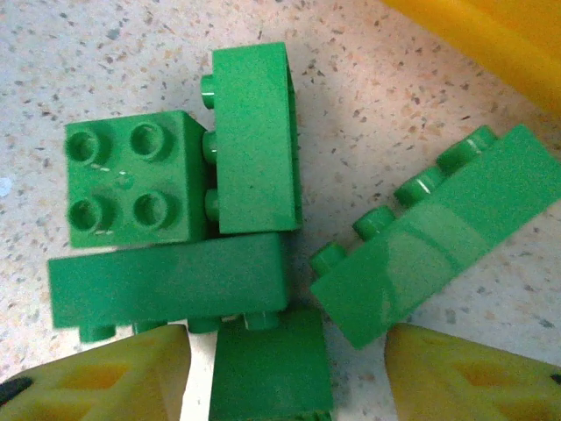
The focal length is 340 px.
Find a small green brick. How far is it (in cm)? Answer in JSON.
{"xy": [137, 168], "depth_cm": 8.2}
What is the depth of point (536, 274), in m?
0.106
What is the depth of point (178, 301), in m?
0.087
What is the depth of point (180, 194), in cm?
8.1
